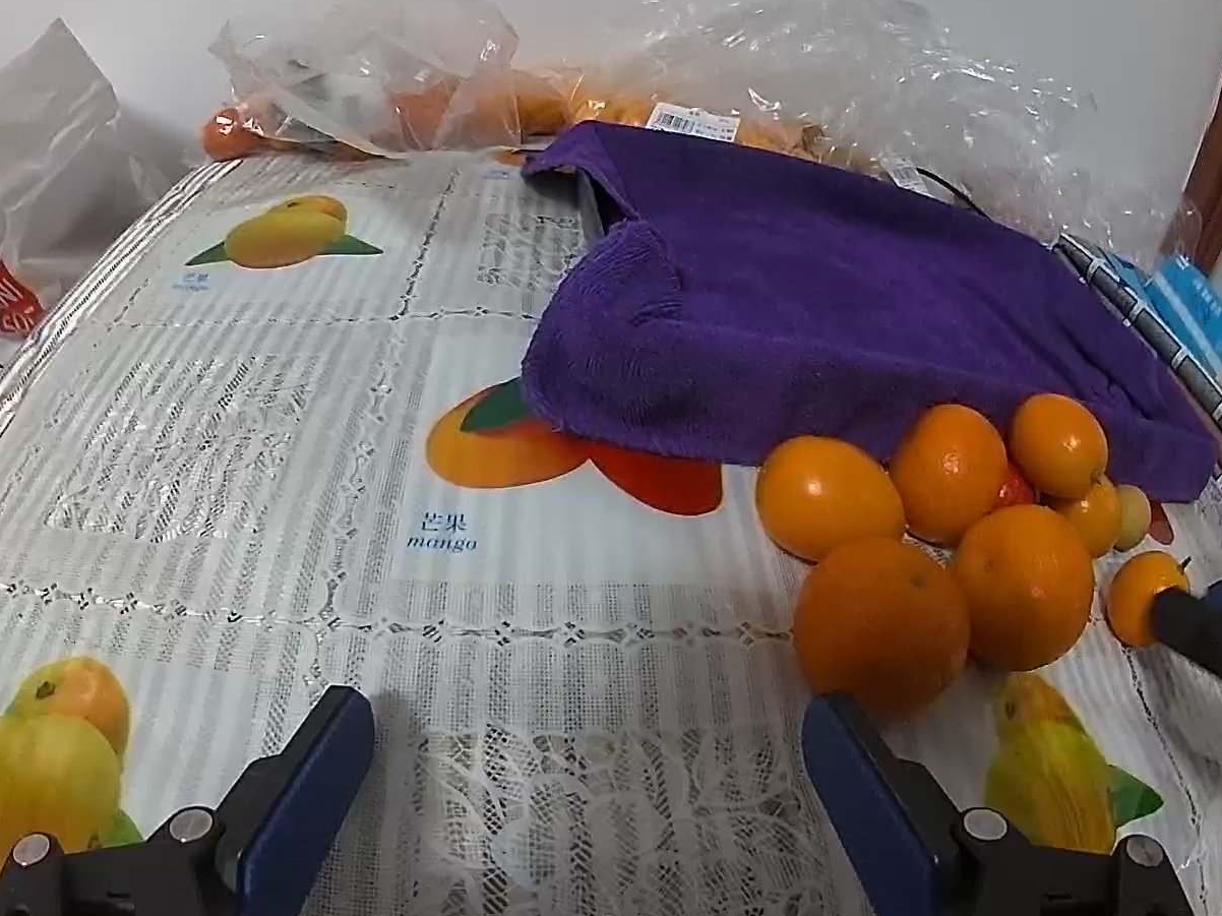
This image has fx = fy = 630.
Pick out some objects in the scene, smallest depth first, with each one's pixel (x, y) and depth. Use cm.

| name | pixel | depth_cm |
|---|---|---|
| orange fruit | [879, 621] | 11.6 |
| orange fruit | [1024, 573] | 12.4 |
| orange fruit | [814, 495] | 14.1 |
| orange fruit | [948, 472] | 14.9 |
| orange fruit | [1057, 443] | 15.0 |
| orange fruit | [1096, 515] | 15.8 |
| orange fruit | [526, 449] | 16.9 |
| purple towel | [743, 302] | 23.0 |
| orange fruit | [541, 102] | 34.7 |

